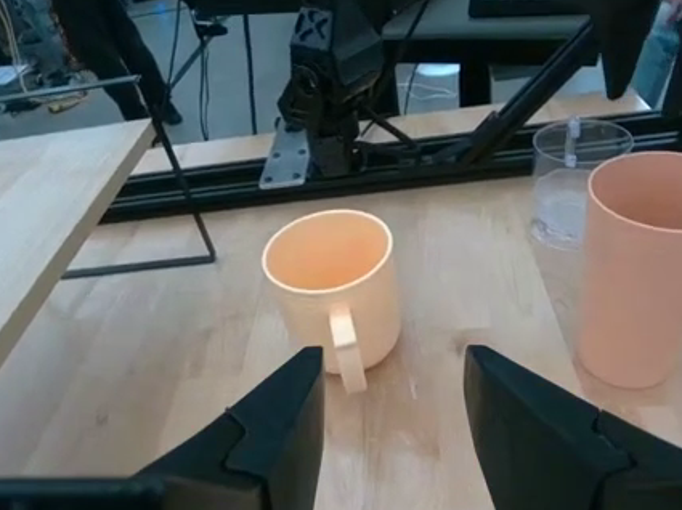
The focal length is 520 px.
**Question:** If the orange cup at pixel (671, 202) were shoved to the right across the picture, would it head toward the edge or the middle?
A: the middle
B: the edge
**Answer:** B

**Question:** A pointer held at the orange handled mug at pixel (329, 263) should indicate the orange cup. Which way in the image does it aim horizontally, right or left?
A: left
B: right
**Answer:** B

